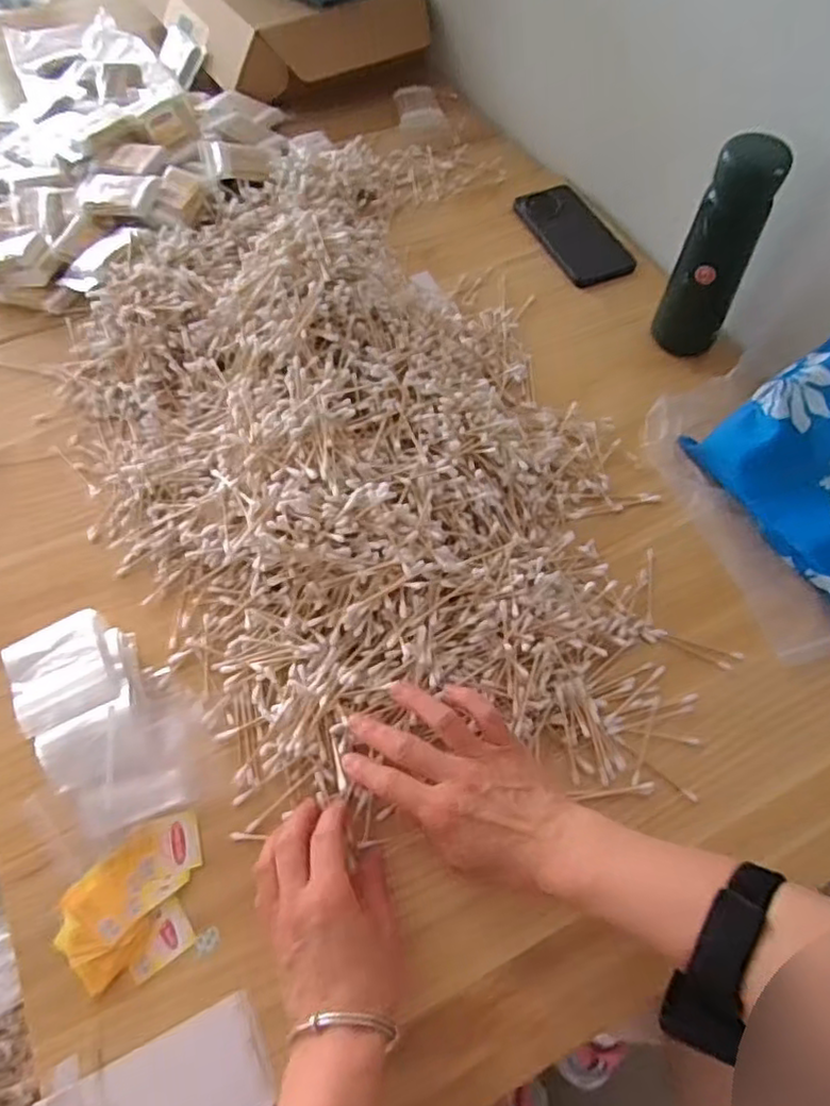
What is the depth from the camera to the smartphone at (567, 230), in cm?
74.4
